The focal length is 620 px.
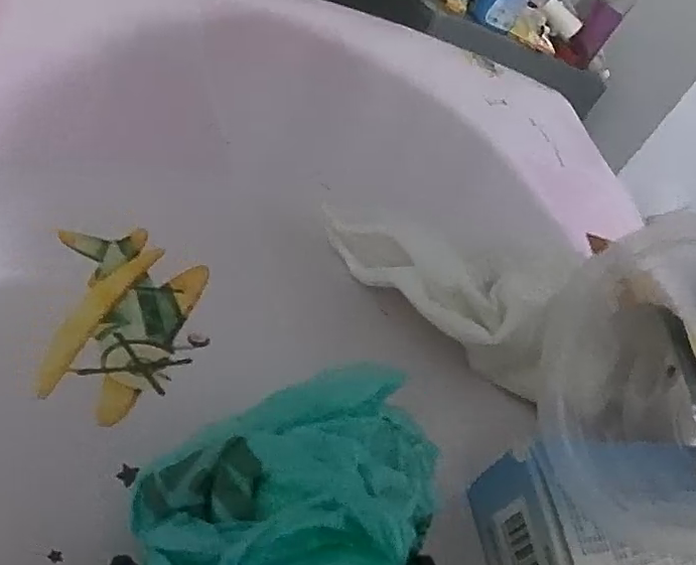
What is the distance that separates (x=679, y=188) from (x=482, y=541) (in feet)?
4.905

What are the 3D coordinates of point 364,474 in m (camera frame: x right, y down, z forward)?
(0.003, 0.033, 0.102)

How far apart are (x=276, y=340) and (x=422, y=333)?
0.055 m

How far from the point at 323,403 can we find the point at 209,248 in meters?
0.091

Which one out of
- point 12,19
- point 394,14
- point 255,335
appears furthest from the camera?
point 394,14

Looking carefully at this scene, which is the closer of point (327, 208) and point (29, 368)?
point (29, 368)

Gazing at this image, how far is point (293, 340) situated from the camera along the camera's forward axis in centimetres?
17.8

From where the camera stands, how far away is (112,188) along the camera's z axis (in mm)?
190

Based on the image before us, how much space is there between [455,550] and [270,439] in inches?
3.18

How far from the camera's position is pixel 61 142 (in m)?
0.196

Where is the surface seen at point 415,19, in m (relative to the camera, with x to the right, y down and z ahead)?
(0.119, -0.436, 0.951)

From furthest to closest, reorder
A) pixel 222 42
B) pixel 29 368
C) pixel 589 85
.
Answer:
1. pixel 589 85
2. pixel 222 42
3. pixel 29 368

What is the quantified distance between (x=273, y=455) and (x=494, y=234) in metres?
0.204

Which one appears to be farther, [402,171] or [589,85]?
[589,85]

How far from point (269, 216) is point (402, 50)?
9.51 inches

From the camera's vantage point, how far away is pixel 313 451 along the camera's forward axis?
0.103 metres

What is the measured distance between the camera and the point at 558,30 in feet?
3.705

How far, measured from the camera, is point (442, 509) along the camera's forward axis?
0.533 feet

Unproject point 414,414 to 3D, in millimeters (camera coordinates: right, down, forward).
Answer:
(20, 39, 180)

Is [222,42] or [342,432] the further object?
[222,42]

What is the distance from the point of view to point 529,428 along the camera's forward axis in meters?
0.201

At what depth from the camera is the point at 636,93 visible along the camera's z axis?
124.0cm

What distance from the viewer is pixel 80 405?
0.134 m
